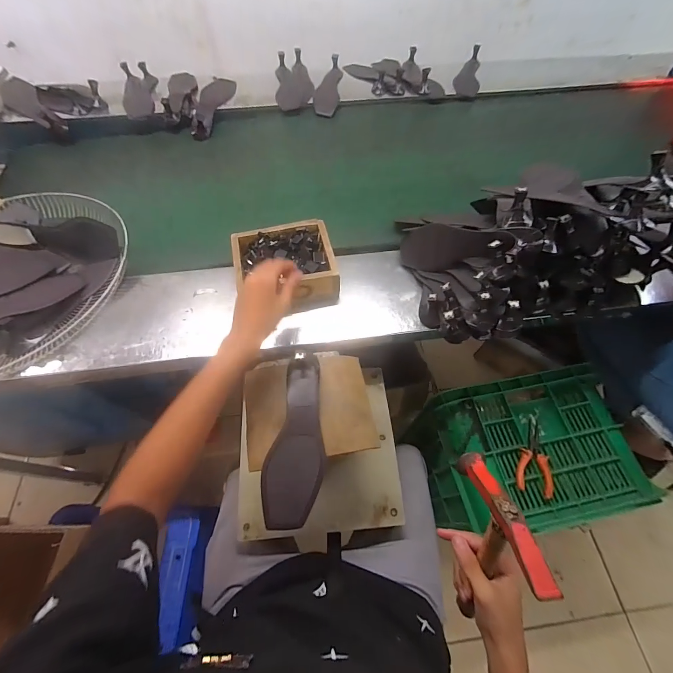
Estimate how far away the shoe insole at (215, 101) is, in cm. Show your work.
Edges: (229, 79), (193, 138)
True span ~ 20.1 cm
Span in pixels = sqrt((229 - 193)**2 + (138 - 79)**2) = 69 px
Focal length ~ 330 px
Depth = focal length * true span / span in pixels = 330 * 20.1 / 69 = 96.1 cm
